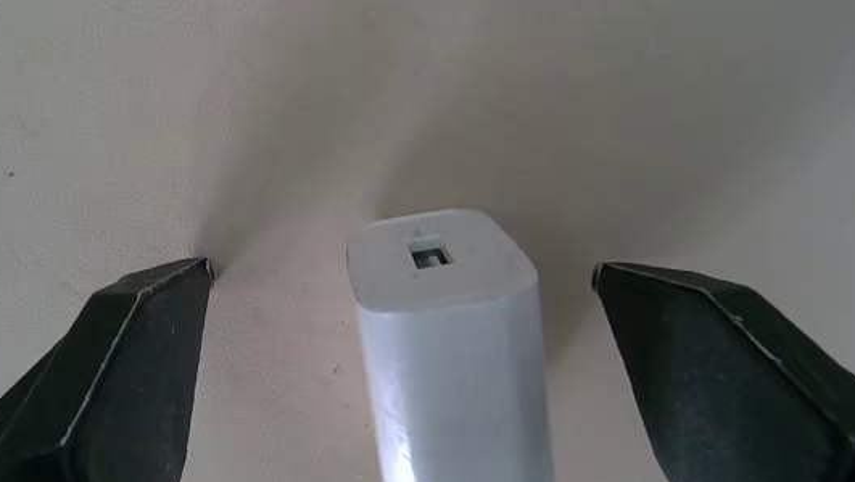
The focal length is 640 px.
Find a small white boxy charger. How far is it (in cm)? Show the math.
Location: (446, 289)
Edge pixels: (375, 411), (543, 385)
Apparent size = sqrt((543 - 375)^2 + (411 - 385)^2) = 170 px
Physical size: about 2.2 cm
Distance = focal length * physical size / apparent size = 640 * 2.2 / 170 = 8.3 cm
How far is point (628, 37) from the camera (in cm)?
10.0
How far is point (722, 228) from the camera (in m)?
0.108
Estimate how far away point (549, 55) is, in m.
0.100
